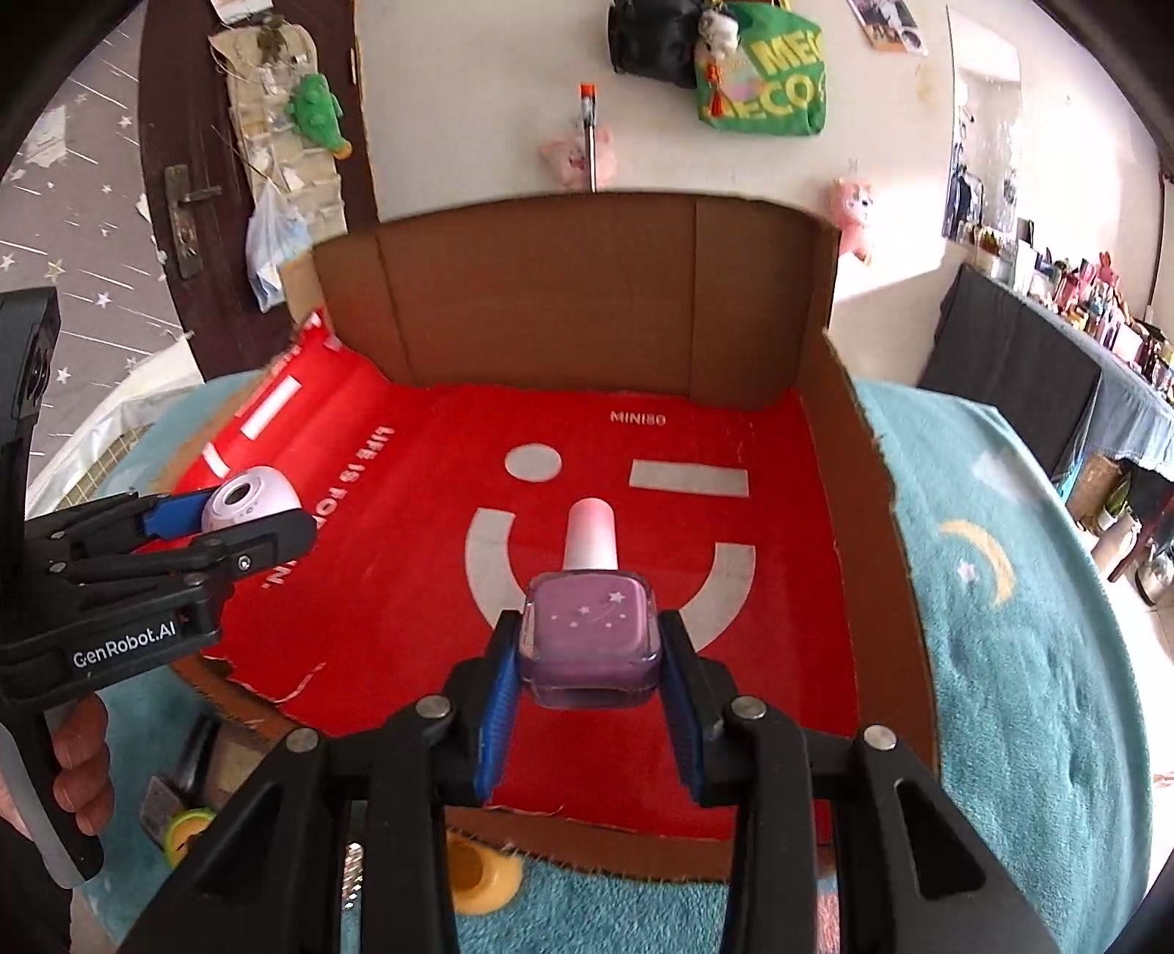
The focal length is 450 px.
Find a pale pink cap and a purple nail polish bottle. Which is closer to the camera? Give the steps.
Pale pink cap: at (591, 533), depth ≈ 13.3 cm
Purple nail polish bottle: at (587, 638), depth ≈ 10.5 cm
Comparison: 10.5 < 13.3
Answer: purple nail polish bottle
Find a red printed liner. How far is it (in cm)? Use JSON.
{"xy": [412, 586], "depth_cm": 19.8}
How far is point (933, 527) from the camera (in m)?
0.209
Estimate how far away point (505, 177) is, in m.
1.013
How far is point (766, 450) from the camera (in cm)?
25.1
